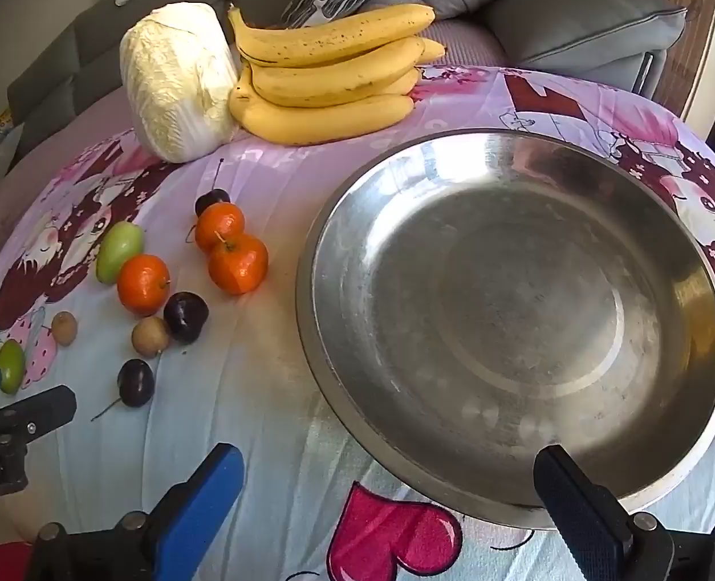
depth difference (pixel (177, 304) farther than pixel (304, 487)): 5.0 cm
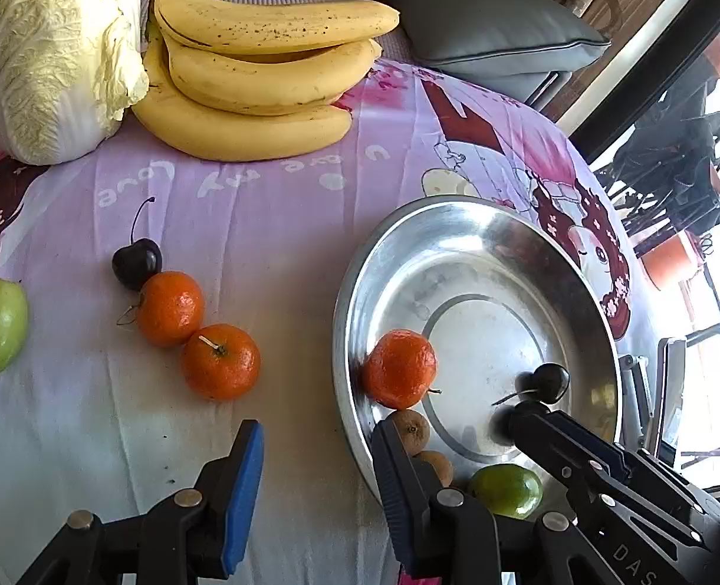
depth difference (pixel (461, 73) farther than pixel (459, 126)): 7.9 cm
